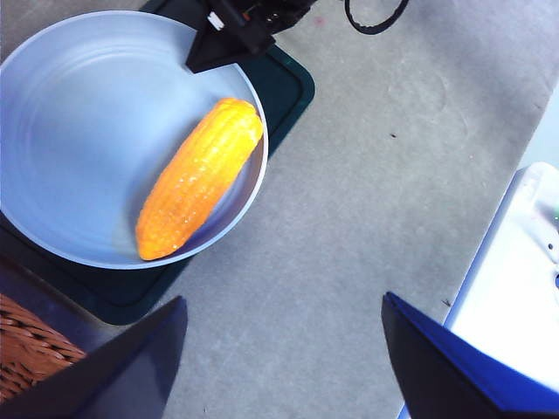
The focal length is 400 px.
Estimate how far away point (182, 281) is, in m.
0.32
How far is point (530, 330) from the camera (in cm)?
37.5
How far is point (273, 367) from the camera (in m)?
0.32
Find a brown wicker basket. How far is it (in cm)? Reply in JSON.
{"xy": [26, 345], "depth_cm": 23.9}
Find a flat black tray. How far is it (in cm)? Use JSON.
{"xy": [293, 83], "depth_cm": 37.4}
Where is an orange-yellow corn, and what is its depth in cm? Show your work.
Position in the image: (199, 175)
Endpoints: (140, 257), (249, 104)
Apparent span = √((249 − 140)² + (257 − 104)²) = 188 px
True span ≈ 14.2 cm
Distance from the camera = focal length × true span / apparent span = 400 × 14.2 / 188 = 30.2 cm
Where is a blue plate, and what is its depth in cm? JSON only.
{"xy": [79, 131], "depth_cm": 31.6}
